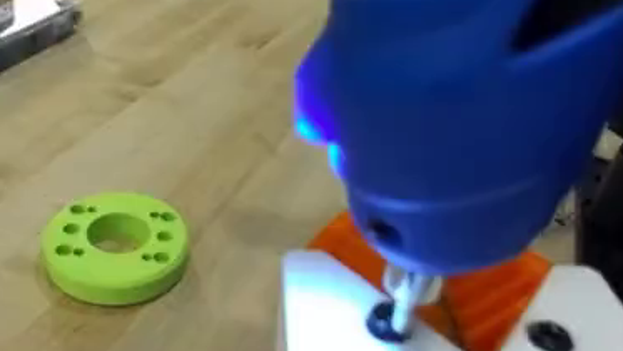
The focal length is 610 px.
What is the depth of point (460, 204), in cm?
11.6
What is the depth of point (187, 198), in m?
0.44
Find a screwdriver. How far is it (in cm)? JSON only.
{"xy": [480, 49], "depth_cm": 9.8}
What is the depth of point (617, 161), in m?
0.44
